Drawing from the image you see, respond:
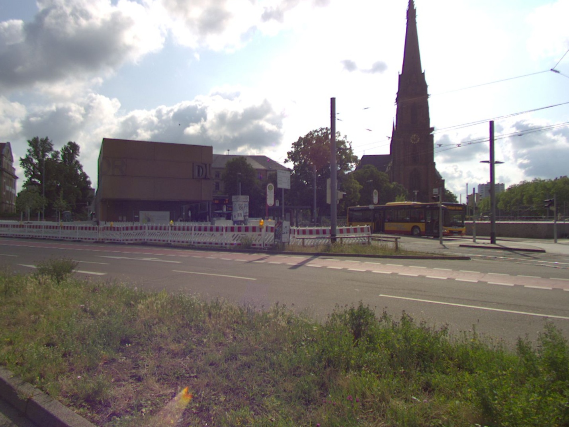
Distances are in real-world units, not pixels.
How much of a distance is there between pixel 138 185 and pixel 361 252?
68.6 ft

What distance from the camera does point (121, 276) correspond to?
10.4m

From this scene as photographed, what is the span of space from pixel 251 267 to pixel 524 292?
6724 mm

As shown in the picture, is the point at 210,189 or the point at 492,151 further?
the point at 210,189

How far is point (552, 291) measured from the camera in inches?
353

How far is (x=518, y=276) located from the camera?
440 inches

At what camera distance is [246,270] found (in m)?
11.7

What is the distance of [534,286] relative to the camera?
9423 millimetres

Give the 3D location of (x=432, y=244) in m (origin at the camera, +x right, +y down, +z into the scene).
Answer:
(9.29, 1.91, 26.35)

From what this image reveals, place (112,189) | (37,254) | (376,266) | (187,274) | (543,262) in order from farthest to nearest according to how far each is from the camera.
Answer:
(112,189)
(37,254)
(543,262)
(376,266)
(187,274)

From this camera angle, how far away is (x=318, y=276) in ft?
34.4

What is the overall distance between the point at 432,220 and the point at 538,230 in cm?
1014

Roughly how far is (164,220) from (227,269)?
75.2 ft

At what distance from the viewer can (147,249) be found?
64.9 feet

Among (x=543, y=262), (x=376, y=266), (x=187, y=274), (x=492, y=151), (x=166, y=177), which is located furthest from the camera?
(x=166, y=177)

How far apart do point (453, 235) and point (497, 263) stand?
17697 millimetres

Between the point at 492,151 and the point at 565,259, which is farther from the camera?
the point at 492,151

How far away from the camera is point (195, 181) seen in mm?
33452

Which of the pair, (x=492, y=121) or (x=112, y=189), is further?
(x=112, y=189)

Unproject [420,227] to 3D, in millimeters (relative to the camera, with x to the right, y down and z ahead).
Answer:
(10750, 1067, 33164)

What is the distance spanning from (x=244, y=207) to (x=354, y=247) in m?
9.36

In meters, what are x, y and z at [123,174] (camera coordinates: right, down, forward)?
(-12.93, -3.04, 30.61)

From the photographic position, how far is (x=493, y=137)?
2493 cm
